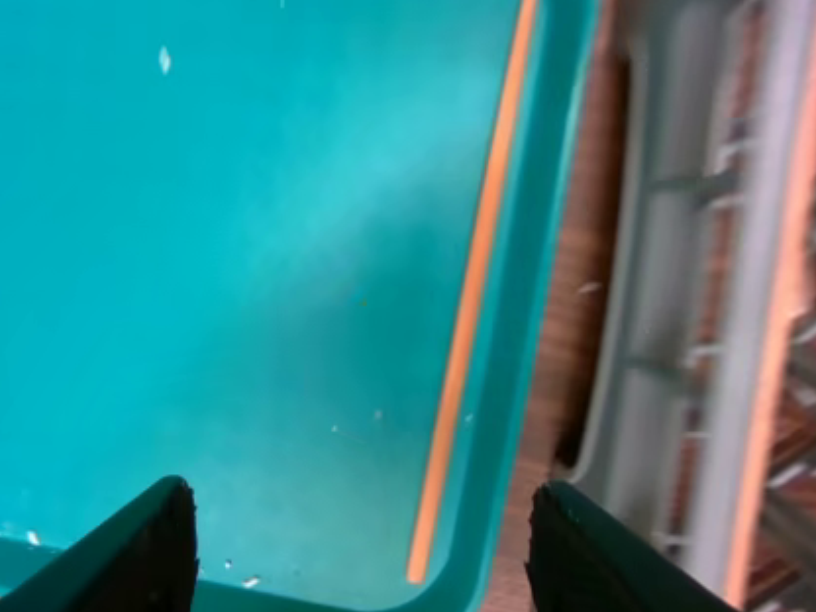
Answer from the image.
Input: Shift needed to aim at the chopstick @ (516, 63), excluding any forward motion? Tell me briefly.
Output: Move the gripper 55 mm right and 46 mm up.
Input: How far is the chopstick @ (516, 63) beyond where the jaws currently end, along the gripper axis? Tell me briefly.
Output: Estimated 171 mm.
